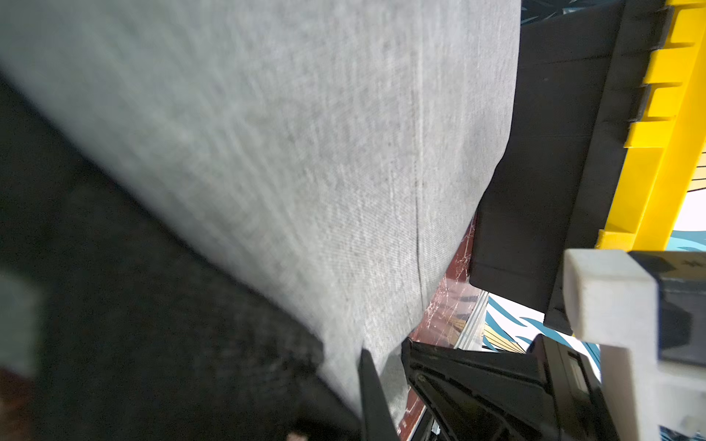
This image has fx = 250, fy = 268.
Q1. What's the depth of the spot at 415,163 in this frame?
A1. The camera is 8.9cm from the spot at 415,163.

Q2. What's the depth of the spot at 621,143 in this frame?
A2. The camera is 24.5cm from the spot at 621,143.

Q3. What's the depth of the spot at 436,269 in this frame?
A3. The camera is 14.8cm from the spot at 436,269.

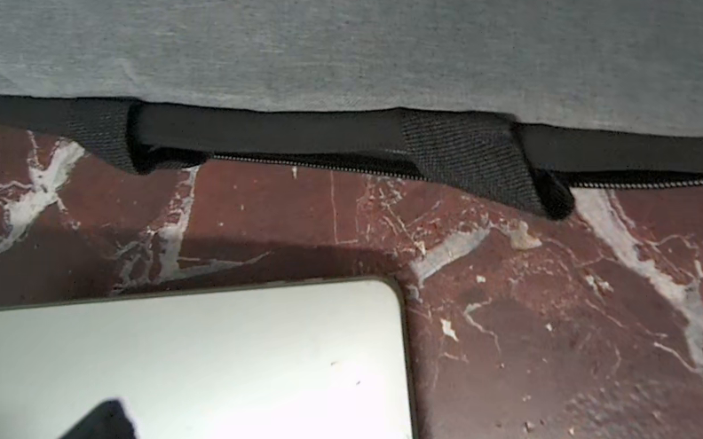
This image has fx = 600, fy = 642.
Q4. What's the depth of the spot at 235,237 in this frame?
A4. The camera is 26.5cm from the spot at 235,237.

Q5. What's the depth of the spot at 94,353 in this frame?
A5. The camera is 27.8cm from the spot at 94,353.

Q6. What's the depth of the spot at 564,95 in this frame?
A6. The camera is 16.3cm from the spot at 564,95.

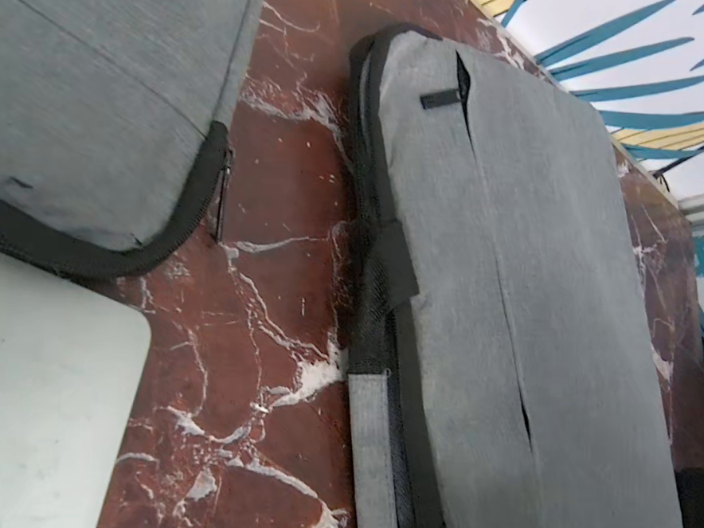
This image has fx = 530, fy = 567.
Q7. What's the depth of the spot at 115,493 in this frame?
A7. The camera is 18.9cm from the spot at 115,493.

Q8. What's the depth of the spot at 182,524 in this frame?
A8. The camera is 20.7cm from the spot at 182,524.

Q9. What's the depth of the spot at 54,271 in this frame?
A9. The camera is 17.3cm from the spot at 54,271.

